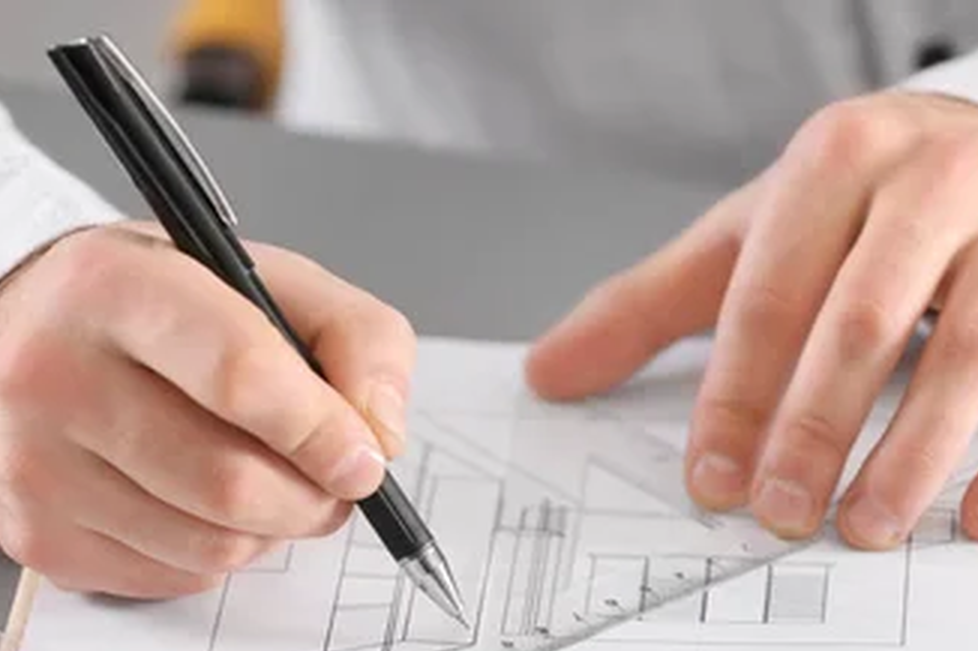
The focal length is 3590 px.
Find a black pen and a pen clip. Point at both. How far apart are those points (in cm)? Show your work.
Black pen: at (223, 253), depth ≈ 69.3 cm
Pen clip: at (166, 127), depth ≈ 69.2 cm
Difference across the image ≈ 2.7 cm
Depth difference = 69.3 − 69.2 = 0.1 cm
Distance = √(difference across the image² + depth difference²) = √(2.7² + 0.1²) = 2.7 cm
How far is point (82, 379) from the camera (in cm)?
69.8
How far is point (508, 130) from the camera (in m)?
0.982
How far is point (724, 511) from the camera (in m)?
0.724
